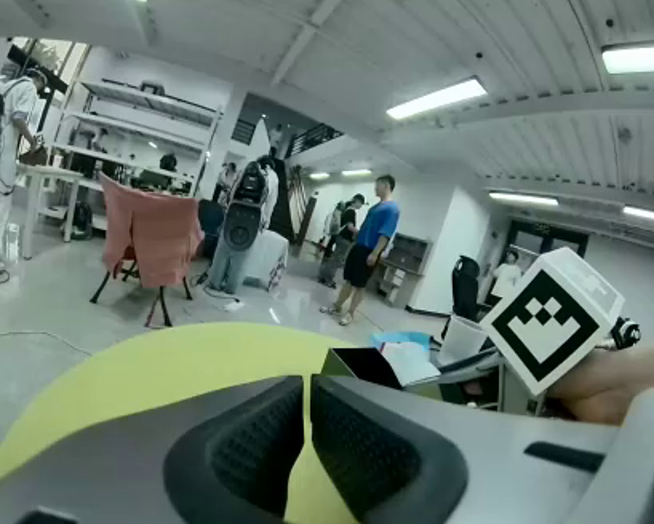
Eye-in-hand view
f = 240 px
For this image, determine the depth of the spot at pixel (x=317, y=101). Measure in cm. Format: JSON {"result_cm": 363}
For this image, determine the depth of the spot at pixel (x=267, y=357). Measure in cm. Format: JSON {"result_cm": 35}
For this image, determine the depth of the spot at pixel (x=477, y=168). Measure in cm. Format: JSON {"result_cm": 410}
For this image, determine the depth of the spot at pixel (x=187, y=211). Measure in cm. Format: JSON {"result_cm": 124}
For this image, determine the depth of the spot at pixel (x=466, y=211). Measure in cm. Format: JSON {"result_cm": 429}
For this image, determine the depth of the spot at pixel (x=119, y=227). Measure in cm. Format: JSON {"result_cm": 113}
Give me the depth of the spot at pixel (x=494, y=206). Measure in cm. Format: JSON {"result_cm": 463}
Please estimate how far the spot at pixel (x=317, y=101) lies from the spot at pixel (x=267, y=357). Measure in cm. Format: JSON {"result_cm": 435}
